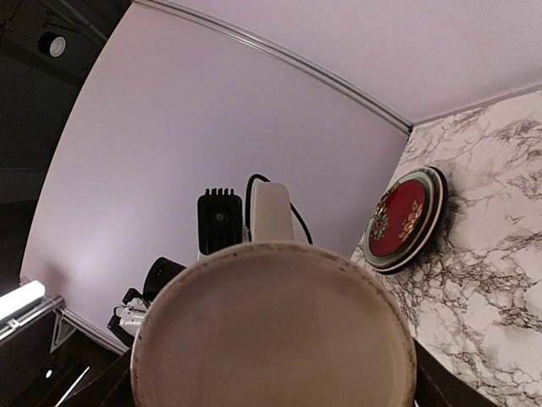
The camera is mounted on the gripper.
Depth of the surface at (296,393) from the viewer? No need to be exact. Say it as you would aloud.

Seven centimetres.

Need depth of the surface at (29,300) from the camera. No need to be exact. Say it as you would aloud.

Seventy centimetres.

The surface at (52,371) and the surface at (291,27): which of them is farther from the lens?

The surface at (52,371).

